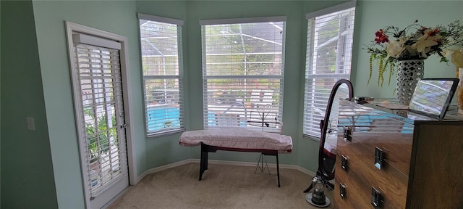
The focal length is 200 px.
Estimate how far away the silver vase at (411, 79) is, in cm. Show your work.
Endpoints: (408, 60), (408, 104)
Physical span ≈ 26.5 cm
Apparent span = 104 − 60 = 44 px
Depth = focal length × physical span / apparent span = 200 × 26.5 / 44 = 120.5 cm
